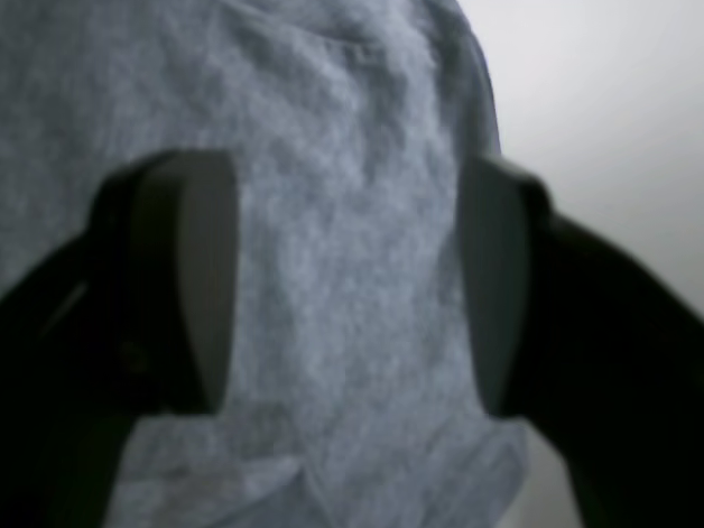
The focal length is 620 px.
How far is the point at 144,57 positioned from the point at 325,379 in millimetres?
118

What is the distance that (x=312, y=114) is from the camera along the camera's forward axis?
8.36 inches

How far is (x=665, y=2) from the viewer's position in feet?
1.063

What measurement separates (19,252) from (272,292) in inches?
2.94

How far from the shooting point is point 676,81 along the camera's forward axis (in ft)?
1.056

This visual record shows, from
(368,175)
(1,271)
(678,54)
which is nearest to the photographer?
(1,271)

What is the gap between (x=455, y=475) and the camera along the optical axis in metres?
0.235

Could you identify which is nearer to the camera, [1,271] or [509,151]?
[1,271]

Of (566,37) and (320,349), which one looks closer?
(320,349)

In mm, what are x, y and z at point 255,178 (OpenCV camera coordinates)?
(-32, -28, 200)

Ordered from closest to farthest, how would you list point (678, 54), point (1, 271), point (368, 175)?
1. point (1, 271)
2. point (368, 175)
3. point (678, 54)

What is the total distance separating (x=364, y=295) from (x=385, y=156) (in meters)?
0.052

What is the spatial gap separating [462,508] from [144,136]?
176 mm

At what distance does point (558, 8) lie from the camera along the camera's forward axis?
0.283m

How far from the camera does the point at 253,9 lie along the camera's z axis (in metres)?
0.205

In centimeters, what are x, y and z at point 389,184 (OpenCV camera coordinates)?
(1.4, -2.9, 22.6)

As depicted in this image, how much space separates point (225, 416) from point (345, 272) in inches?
2.44

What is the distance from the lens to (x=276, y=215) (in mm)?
203

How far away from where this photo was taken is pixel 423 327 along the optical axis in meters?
0.227

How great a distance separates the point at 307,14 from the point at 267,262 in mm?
90

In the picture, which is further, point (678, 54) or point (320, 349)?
point (678, 54)

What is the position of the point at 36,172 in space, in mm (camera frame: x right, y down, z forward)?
(-88, -26, 170)

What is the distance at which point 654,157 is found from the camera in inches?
12.15
